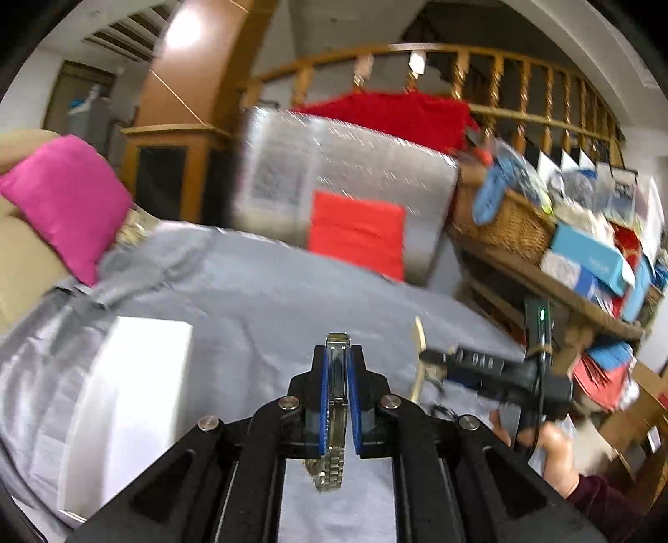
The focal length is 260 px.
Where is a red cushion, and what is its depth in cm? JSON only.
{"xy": [355, 234], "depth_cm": 99.8}
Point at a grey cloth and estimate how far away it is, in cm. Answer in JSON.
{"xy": [259, 301], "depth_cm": 59.8}
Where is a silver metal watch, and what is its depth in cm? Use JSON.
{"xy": [332, 464], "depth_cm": 10.1}
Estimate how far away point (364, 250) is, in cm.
97.8
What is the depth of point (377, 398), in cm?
8.1
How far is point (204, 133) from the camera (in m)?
0.72
